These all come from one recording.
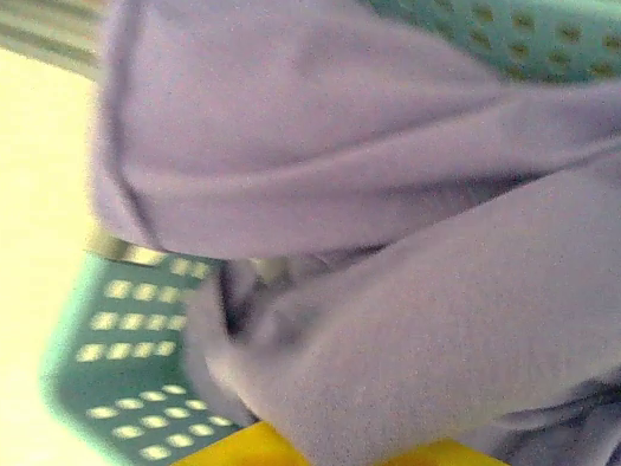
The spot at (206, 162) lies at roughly 16.3 cm from the camera.
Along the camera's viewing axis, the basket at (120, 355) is 21.5 cm out.
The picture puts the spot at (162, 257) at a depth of 22.1 cm.
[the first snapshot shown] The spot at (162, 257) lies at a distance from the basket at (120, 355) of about 4.9 cm.
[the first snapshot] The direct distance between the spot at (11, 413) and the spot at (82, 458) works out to 6.2 cm.
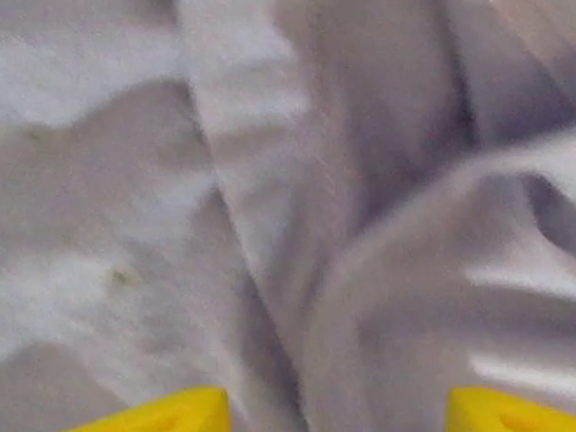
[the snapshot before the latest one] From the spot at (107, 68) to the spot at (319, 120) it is 7.6 cm.
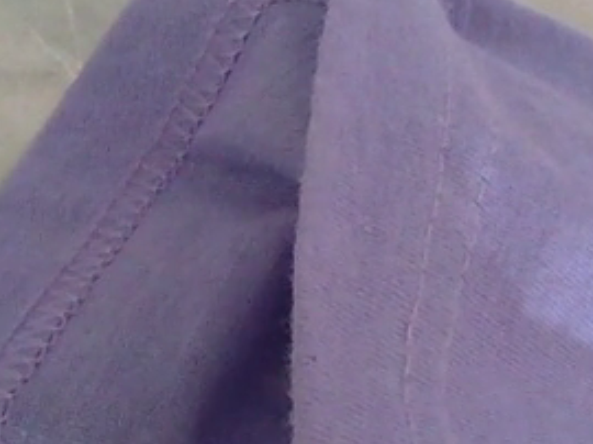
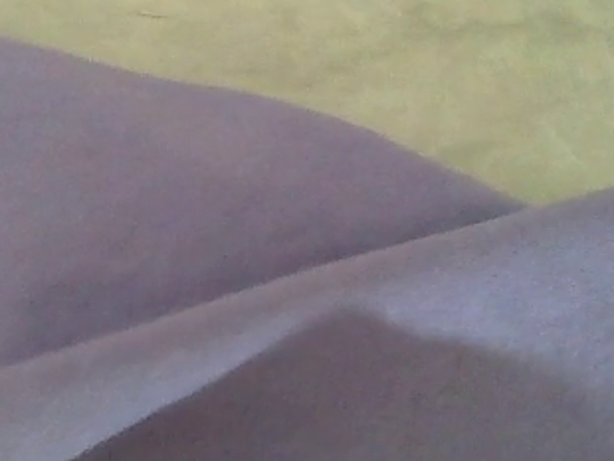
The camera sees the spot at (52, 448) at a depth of 14.5 cm.
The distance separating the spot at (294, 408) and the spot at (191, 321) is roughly 2.6 cm.
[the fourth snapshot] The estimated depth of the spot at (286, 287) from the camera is 15.5 cm.
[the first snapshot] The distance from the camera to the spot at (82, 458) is 27.4 cm.
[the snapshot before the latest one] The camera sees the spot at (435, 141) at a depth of 11.4 cm.
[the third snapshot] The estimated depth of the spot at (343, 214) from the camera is 9.8 cm.
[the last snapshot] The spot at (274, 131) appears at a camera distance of 17.6 cm.
